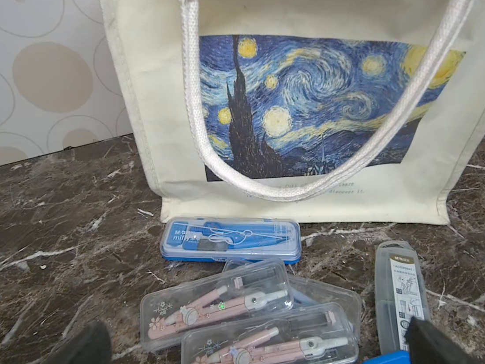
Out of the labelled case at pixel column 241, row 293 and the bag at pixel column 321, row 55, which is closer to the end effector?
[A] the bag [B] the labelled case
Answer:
B
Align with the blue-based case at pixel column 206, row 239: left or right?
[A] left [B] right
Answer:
A
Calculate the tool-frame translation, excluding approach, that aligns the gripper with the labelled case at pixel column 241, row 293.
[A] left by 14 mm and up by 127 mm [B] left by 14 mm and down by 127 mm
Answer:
B
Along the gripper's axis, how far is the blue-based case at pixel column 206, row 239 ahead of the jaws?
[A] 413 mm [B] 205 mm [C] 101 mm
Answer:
B
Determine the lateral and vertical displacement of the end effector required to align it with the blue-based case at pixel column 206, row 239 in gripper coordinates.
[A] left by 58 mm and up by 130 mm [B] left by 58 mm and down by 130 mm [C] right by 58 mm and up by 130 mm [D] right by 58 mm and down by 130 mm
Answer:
B
